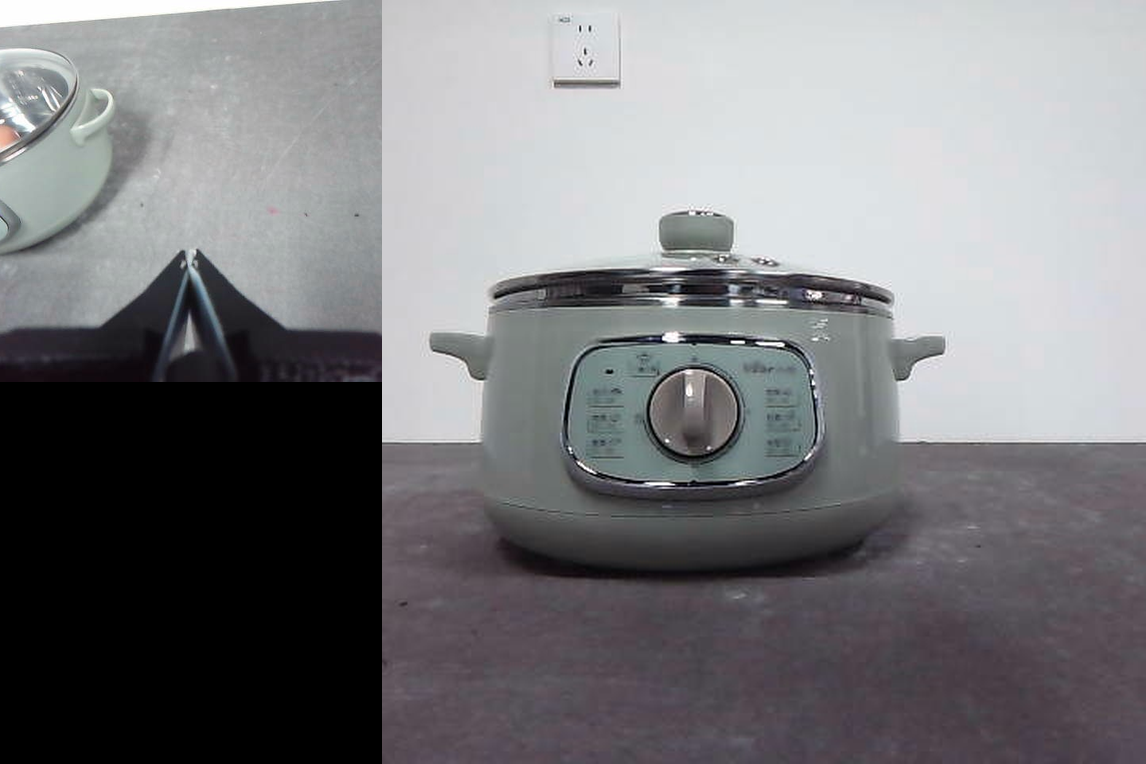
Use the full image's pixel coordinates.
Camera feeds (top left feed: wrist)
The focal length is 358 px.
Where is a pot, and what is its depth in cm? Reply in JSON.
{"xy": [34, 183], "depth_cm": 35.4}
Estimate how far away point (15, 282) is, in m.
0.398
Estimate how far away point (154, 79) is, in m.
0.615
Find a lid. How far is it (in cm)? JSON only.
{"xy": [18, 95], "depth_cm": 47.7}
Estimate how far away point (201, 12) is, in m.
0.748
